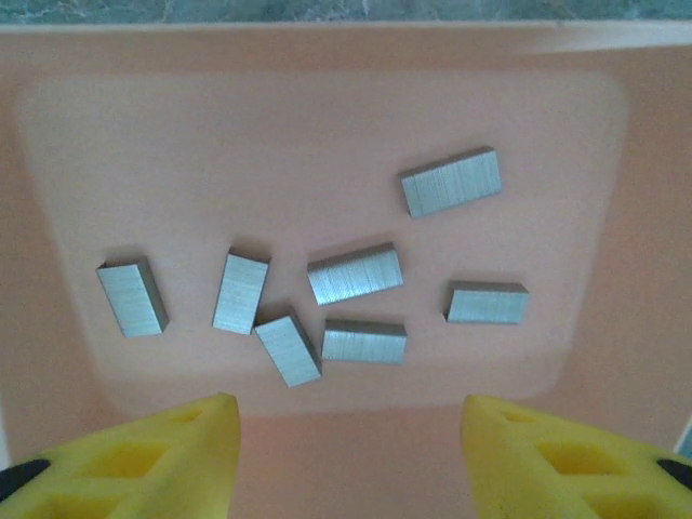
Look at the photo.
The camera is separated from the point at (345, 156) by 11.9 cm.
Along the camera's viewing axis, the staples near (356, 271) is 12.8 cm out.
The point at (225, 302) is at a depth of 13.0 cm.
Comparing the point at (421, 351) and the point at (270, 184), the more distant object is the point at (421, 351).
